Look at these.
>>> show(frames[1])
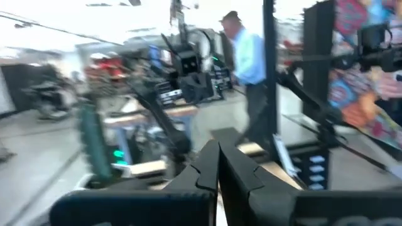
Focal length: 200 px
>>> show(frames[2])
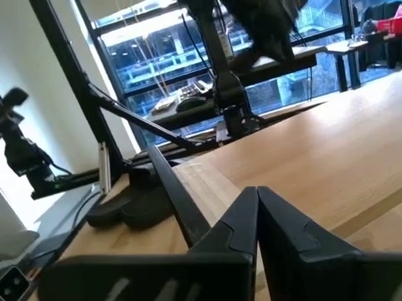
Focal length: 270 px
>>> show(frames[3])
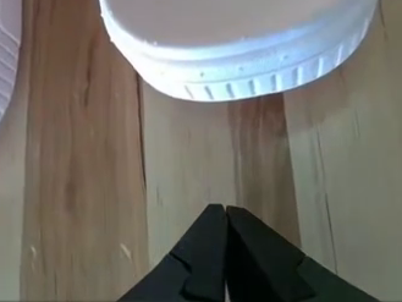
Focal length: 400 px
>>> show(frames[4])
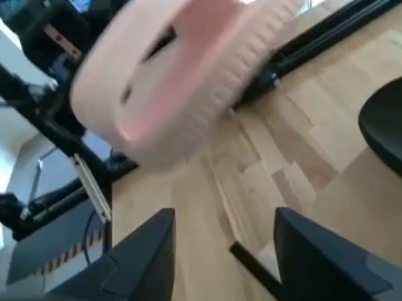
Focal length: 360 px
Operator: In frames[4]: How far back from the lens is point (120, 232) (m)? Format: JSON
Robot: {"result_m": 0.69}
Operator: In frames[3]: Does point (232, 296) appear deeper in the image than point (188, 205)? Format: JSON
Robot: {"result": false}
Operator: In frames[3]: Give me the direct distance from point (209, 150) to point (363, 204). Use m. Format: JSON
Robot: {"result_m": 0.05}
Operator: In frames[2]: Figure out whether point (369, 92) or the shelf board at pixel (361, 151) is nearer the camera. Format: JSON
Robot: {"result": "shelf board at pixel (361, 151)"}
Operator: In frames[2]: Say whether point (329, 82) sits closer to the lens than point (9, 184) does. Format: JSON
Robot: {"result": false}
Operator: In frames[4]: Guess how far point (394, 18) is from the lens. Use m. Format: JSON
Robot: {"result_m": 0.67}
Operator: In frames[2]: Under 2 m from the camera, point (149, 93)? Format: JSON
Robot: {"result": false}
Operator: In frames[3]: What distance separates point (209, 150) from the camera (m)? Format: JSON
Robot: {"result_m": 0.12}
